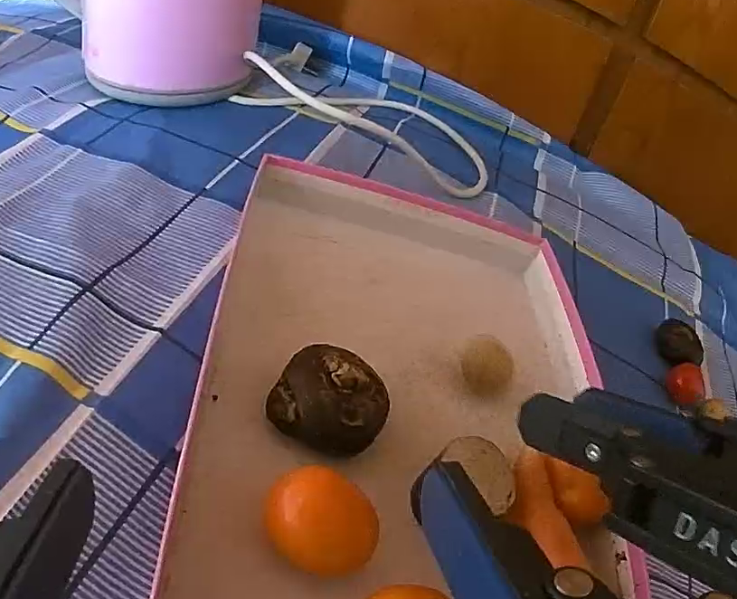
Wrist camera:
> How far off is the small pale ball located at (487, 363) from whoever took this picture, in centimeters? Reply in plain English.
Seen from the camera, the small pale ball located at (487, 363) lies at a depth of 26.7 cm.
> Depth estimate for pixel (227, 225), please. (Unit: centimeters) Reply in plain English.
The distance from the camera to pixel (227, 225) is 30.4 cm.
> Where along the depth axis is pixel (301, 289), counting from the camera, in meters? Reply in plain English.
Pixel (301, 289) is at a depth of 0.281 m.
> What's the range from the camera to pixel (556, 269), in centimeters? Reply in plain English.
Looking through the camera, pixel (556, 269) is about 33.1 cm away.
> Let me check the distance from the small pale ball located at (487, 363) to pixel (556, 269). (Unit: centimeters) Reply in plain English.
The vector from the small pale ball located at (487, 363) to pixel (556, 269) has a length of 10.0 cm.
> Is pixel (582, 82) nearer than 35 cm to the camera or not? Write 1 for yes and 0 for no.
0
